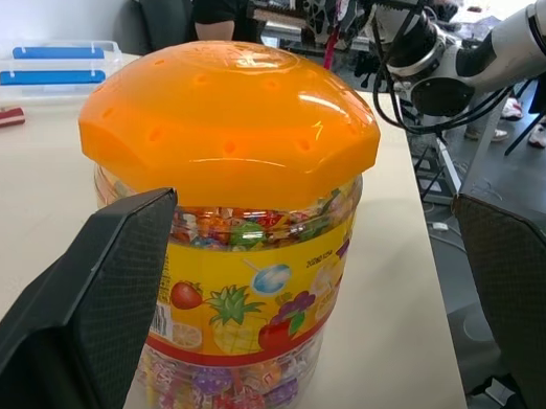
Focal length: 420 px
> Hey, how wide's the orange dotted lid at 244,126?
That'd be about 122 millimeters.
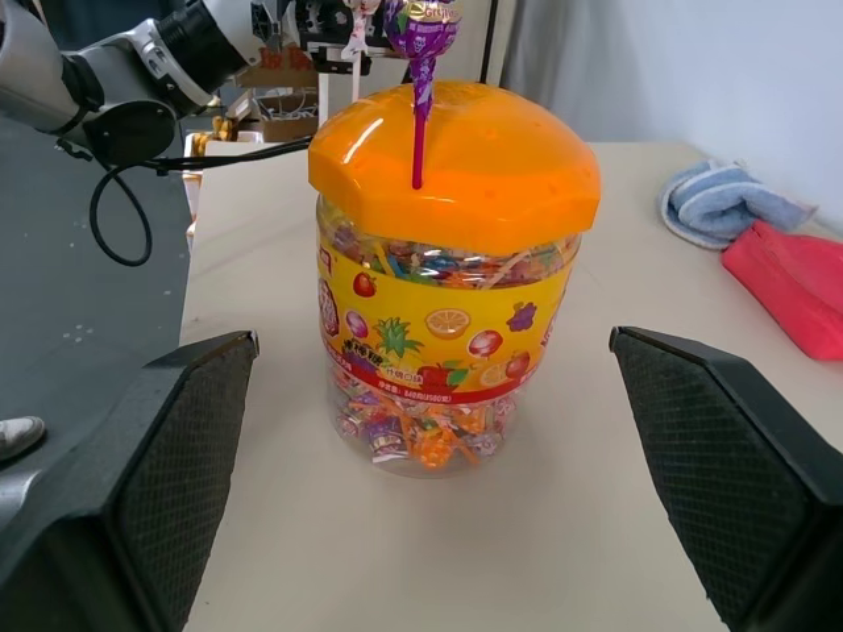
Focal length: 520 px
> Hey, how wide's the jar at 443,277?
That'd be about 130 millimeters.
